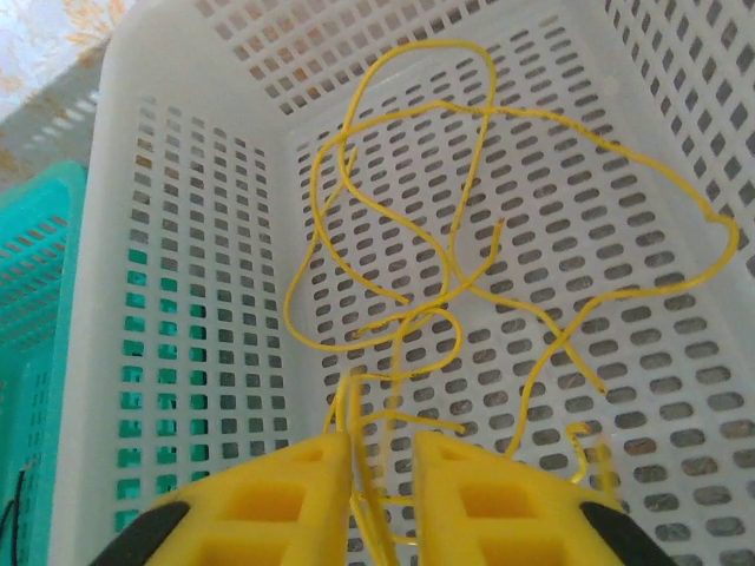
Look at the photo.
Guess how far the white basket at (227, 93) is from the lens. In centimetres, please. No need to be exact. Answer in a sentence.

The camera is 26cm from the white basket at (227, 93).

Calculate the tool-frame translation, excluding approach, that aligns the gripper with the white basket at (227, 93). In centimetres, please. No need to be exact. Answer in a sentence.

Move 9cm to the left and 5cm up.

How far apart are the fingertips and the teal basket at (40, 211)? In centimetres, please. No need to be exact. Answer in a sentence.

I'd put it at 24cm.

